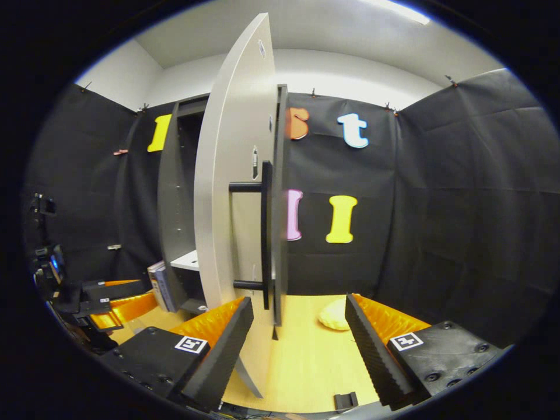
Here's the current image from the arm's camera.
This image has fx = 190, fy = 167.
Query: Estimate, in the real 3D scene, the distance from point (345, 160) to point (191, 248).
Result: Approximately 91.7 cm
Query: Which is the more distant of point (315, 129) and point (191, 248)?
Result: Point (315, 129)
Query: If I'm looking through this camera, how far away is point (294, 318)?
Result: Approximately 65.3 cm
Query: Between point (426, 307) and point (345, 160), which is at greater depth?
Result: Point (345, 160)
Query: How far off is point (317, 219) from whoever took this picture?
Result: Approximately 99.7 cm
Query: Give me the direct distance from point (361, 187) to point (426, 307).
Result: Approximately 83.7 cm
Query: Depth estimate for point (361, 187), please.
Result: Approximately 98.2 cm
